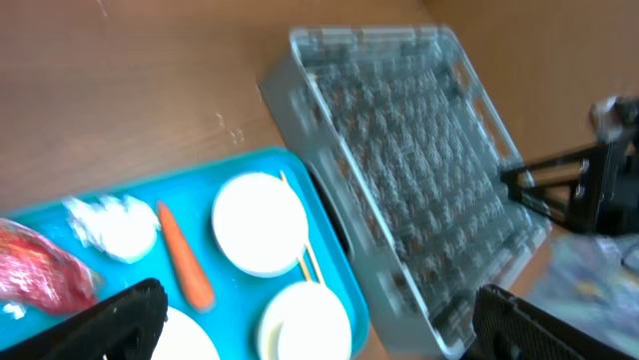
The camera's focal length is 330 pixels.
the white bowl at pixel x=261, y=221 forward offset from fingertips along the tool axis:
263mm
the red wrapper sideways distance from gripper:
248mm to the left
the teal tray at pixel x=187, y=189 left/right from fingers:
165mm to the left
left or right from the fingertips to the white bowl at pixel x=261, y=221:
Left
side shift to align with the carrot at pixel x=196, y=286:
134mm to the left
end effector approach distance the carrot:
192mm
